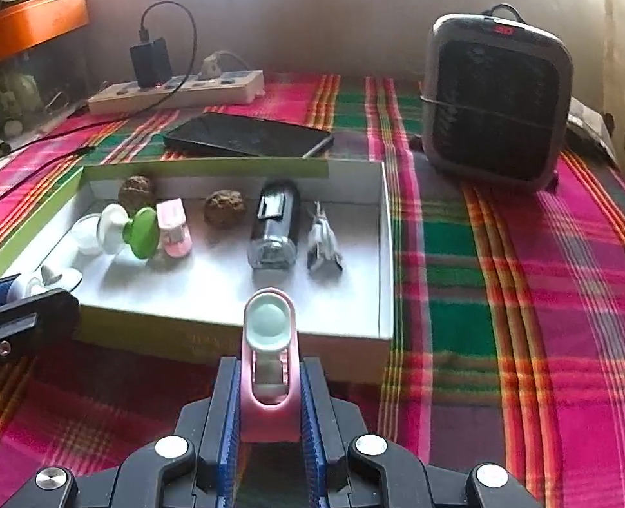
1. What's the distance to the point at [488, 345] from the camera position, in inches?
7.4 inches or so.
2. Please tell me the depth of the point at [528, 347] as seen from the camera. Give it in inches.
Its depth is about 7.3 inches.
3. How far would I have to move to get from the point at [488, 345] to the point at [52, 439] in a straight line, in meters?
Approximately 0.225 meters.
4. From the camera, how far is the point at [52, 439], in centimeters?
It's roughly 14.7 centimeters from the lens.
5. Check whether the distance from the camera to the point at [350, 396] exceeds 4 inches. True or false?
True
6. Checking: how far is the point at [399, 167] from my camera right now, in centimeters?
Around 32.6 centimeters.
